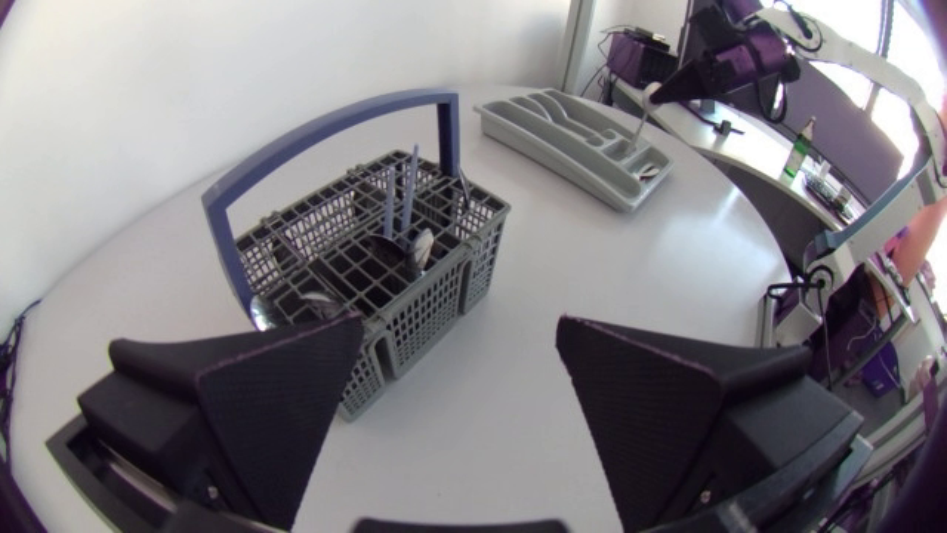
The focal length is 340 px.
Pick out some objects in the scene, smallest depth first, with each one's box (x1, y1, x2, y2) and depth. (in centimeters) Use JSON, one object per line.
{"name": "metal spoon", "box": [250, 295, 281, 332], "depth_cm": 18.0}
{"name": "metal spoon", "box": [300, 292, 345, 320], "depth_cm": 19.6}
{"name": "metal spoon", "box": [407, 228, 435, 278], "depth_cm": 21.9}
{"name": "gray cutlery tray", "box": [475, 90, 673, 212], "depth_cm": 59.7}

